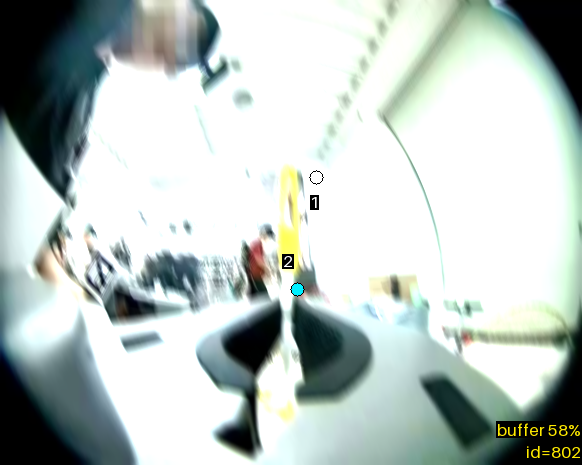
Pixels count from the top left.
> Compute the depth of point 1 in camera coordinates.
2.79 metres
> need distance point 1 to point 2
2.22 metres
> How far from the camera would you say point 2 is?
1.83 metres
